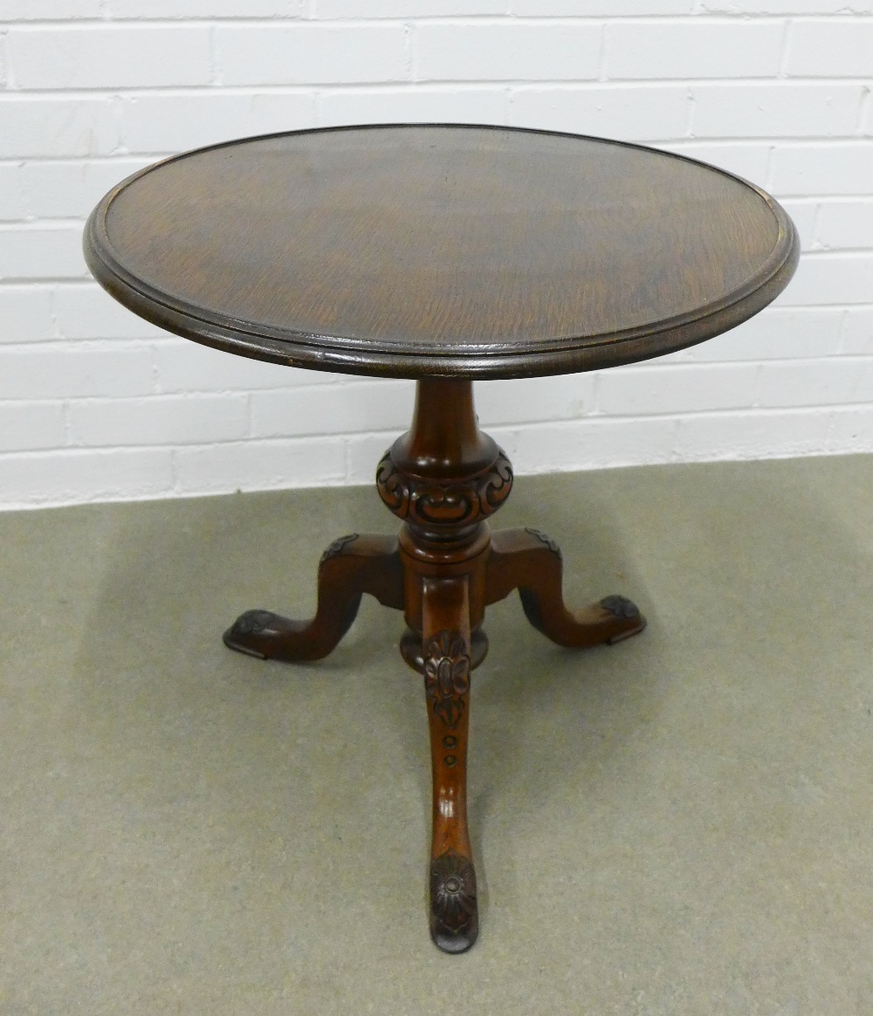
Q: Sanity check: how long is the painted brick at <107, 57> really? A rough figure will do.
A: 0.2 m
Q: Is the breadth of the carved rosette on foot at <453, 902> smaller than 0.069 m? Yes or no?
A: yes
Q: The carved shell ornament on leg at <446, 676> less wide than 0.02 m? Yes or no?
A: no
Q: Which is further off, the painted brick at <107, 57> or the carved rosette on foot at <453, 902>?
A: the painted brick
